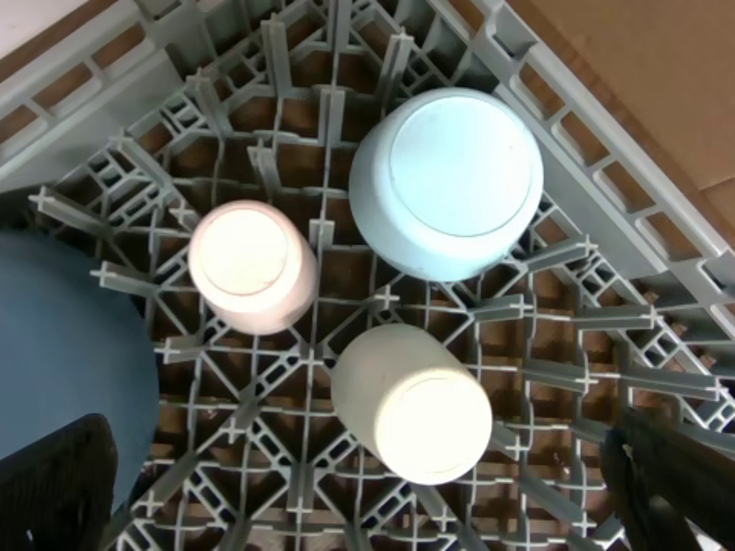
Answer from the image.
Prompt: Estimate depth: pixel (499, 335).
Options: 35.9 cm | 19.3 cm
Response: 35.9 cm

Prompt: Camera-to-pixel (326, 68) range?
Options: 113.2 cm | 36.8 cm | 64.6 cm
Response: 36.8 cm

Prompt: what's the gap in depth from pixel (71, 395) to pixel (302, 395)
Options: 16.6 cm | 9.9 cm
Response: 9.9 cm

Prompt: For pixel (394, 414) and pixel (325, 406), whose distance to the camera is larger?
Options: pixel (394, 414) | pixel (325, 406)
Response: pixel (325, 406)

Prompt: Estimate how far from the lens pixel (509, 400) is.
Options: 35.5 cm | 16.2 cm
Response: 35.5 cm

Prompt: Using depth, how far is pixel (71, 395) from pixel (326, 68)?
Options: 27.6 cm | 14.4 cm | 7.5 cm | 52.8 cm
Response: 27.6 cm

